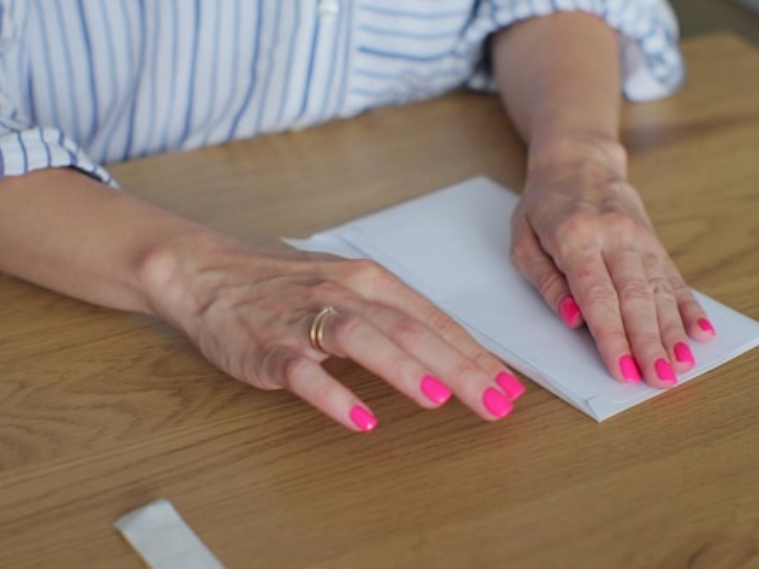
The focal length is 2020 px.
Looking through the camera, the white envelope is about 100.0 centimetres away.
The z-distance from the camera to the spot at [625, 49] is 121.5 centimetres.
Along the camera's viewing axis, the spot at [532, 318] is 97.8 centimetres out.
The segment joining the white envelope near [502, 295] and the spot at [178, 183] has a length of 21.3 centimetres.
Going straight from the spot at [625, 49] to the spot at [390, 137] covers 16.3 centimetres.
